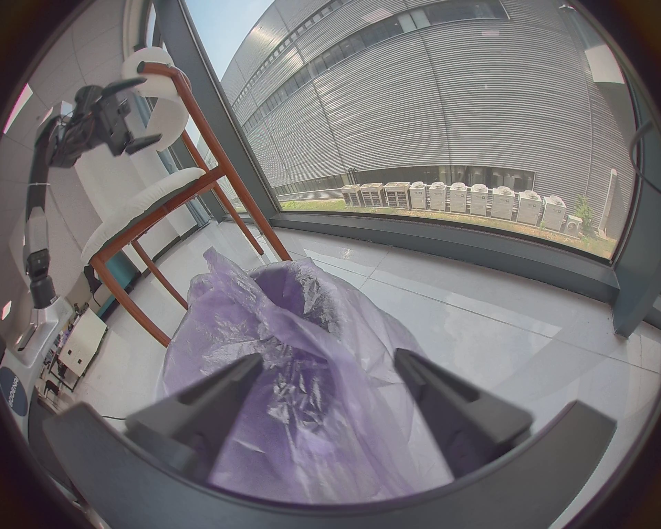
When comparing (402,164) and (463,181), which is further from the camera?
(402,164)

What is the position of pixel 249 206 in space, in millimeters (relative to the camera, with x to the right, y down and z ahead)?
(-207, -152, 428)

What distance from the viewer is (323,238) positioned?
0.717m

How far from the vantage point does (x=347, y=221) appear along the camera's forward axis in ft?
2.095

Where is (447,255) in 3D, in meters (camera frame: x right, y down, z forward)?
(0.303, -0.025, 0.408)

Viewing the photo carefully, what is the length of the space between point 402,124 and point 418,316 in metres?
0.457

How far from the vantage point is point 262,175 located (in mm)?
921

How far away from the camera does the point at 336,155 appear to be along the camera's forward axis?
1.827 ft

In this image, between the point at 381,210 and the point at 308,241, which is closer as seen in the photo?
the point at 381,210

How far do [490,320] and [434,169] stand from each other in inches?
14.69

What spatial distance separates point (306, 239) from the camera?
76.4 cm

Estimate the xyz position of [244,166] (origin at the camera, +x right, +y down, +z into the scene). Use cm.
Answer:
(-46.8, -54.1, 85.6)

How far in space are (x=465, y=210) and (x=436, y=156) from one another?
15.8cm

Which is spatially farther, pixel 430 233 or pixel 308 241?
pixel 308 241

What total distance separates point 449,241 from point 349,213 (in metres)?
0.389

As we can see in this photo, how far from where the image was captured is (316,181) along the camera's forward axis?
2.339 feet

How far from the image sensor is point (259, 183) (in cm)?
94.3

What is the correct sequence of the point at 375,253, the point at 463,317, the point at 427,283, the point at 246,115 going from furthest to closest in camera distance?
the point at 246,115 → the point at 375,253 → the point at 427,283 → the point at 463,317

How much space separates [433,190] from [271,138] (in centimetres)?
71.0

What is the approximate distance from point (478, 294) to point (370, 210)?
0.433 metres

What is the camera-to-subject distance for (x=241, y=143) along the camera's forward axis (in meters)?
0.797

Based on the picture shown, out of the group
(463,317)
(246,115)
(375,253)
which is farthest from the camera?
(246,115)

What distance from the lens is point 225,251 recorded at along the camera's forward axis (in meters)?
1.073
